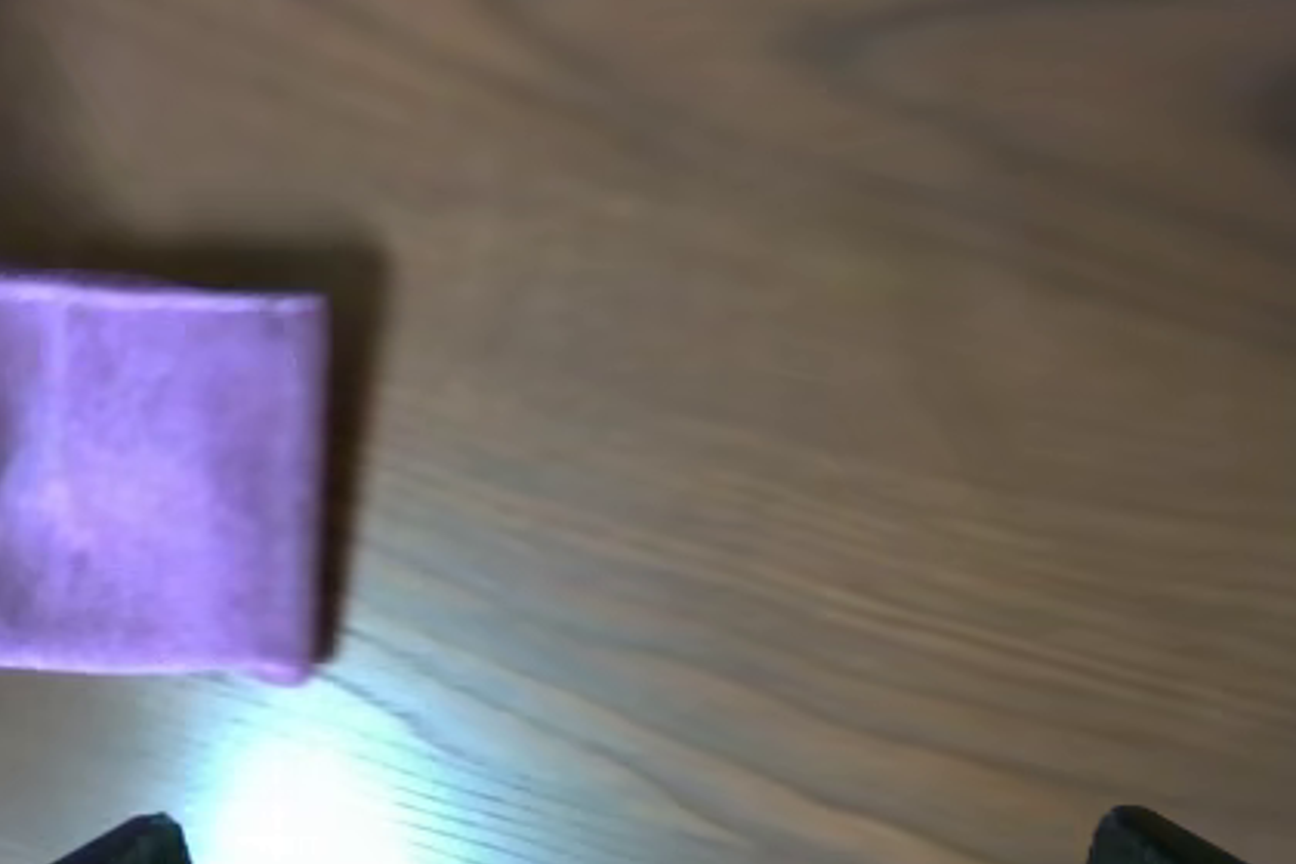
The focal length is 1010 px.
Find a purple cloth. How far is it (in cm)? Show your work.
Location: (63, 445)
Endpoints: (49, 666), (71, 275)
Size in pixels = sqrt((71 - 49)^2 + (666 - 275)^2) = 392 px
Physical size: about 11.6 cm
Depth = focal length * physical size / size in pixels = 1010 * 11.6 / 392 = 29.9 cm
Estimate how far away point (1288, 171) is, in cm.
29.6
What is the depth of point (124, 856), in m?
0.084
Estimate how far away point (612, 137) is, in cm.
31.5
